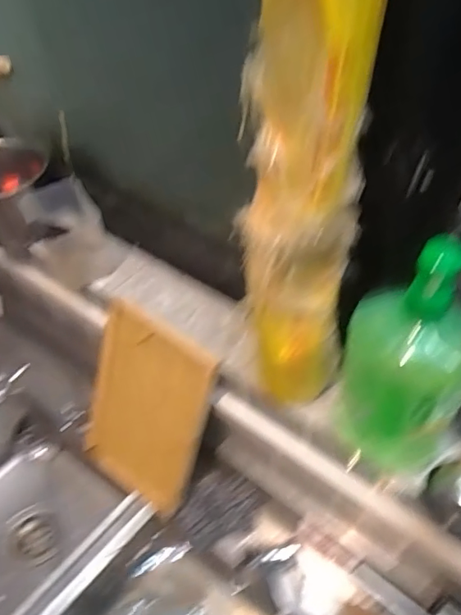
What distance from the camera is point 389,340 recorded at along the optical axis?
458mm

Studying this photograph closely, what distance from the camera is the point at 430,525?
0.565 m

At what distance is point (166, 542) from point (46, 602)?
19.7 centimetres

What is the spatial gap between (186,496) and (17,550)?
1.282 ft

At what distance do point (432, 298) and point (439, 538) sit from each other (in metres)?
0.316

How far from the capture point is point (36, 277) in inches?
35.67

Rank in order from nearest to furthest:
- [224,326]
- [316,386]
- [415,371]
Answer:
[415,371]
[316,386]
[224,326]

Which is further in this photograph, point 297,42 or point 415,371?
point 415,371

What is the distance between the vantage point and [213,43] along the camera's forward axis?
693 millimetres

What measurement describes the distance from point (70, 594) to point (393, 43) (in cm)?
77.0

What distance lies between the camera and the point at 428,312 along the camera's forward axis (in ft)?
1.399

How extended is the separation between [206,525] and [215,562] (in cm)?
9.4

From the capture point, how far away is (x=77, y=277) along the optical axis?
839 millimetres

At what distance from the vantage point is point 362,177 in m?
0.423

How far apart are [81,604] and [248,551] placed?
0.253 meters

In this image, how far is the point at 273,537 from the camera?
74.2 cm

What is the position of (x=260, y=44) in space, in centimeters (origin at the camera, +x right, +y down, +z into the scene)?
(2.4, -19.9, 43.1)

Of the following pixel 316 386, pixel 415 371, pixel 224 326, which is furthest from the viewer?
pixel 224 326

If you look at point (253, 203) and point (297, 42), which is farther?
point (253, 203)

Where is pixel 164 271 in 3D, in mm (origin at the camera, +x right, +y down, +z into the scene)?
(-99, -46, 798)

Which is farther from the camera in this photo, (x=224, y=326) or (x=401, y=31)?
(x=224, y=326)

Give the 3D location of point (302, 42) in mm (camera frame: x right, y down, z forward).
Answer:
(50, -179, 384)

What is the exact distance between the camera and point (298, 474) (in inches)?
26.98
